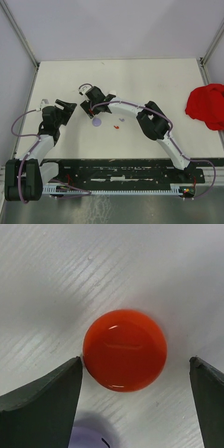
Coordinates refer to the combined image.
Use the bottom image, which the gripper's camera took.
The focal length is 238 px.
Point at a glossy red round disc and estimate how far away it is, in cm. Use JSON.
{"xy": [124, 349], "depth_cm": 13.3}
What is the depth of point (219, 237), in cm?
13.6
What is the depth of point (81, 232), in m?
0.14
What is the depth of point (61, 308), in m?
0.15
